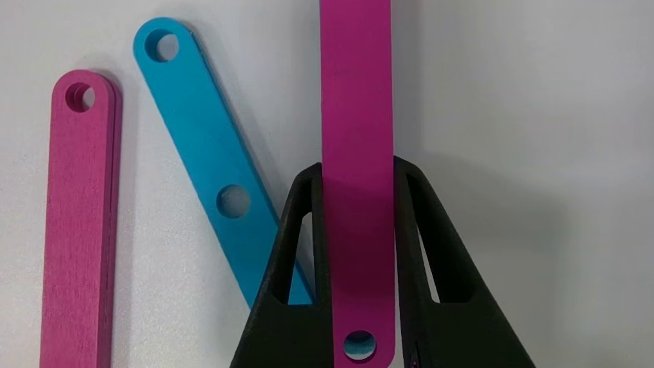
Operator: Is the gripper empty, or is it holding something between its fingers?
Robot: Holding something
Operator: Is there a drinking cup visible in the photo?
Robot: No
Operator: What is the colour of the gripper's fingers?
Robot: Black
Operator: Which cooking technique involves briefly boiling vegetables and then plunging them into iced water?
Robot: Blanching
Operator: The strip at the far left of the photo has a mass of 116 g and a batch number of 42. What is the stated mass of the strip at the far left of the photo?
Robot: The stated mass of the strip is 116 g.
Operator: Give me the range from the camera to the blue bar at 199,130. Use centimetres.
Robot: About 12.4 centimetres
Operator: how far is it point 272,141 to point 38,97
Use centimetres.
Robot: About 7.7 centimetres
